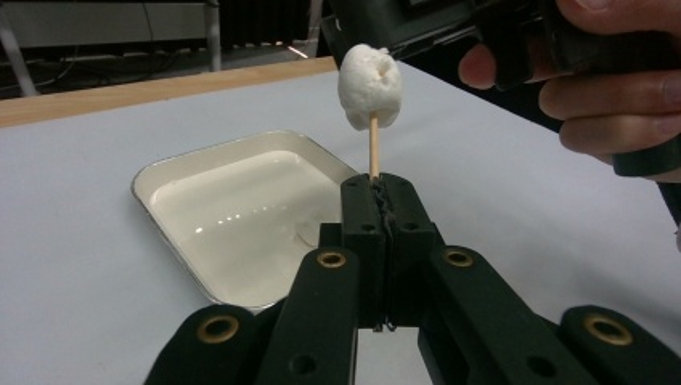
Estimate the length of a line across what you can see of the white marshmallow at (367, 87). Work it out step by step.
Actual span: about 1.7 cm
Edge pixels: (338, 87), (400, 87)
Span in pixels = 400 - 338 = 62 px
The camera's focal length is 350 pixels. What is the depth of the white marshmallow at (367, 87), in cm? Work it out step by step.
Depth = focal length * actual span / span in pixels = 350 * 1.7 / 62 = 9.6 cm
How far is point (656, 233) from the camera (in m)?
0.327
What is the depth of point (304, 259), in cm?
7.4
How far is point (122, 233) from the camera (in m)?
0.224
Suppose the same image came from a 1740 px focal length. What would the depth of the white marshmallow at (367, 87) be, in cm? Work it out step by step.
Depth = focal length * actual span / span in pixels = 1740 * 1.7 / 62 = 47.7 cm
